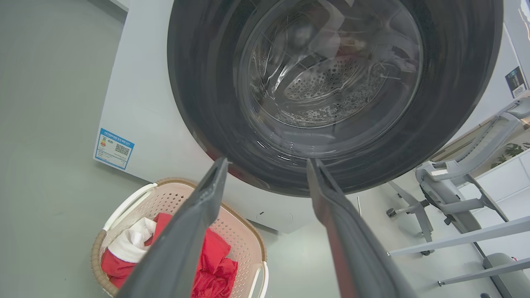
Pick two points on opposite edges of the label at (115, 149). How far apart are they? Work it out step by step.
True size ≈ 6.6 cm
Opposite edges: (98, 143), (129, 155)
Apparent size = √((129 − 98)² + (155 − 143)²) = 33 px
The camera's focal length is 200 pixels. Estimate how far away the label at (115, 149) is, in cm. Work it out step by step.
Depth = focal length × true size / apparent size = 200 × 6.6 / 33 = 40.0 cm
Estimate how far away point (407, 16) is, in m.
0.25
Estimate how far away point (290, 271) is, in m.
0.68
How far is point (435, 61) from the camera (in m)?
0.28
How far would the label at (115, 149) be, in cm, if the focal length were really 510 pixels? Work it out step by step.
Depth = focal length × true size / apparent size = 510 × 6.6 / 33 = 102.0 cm
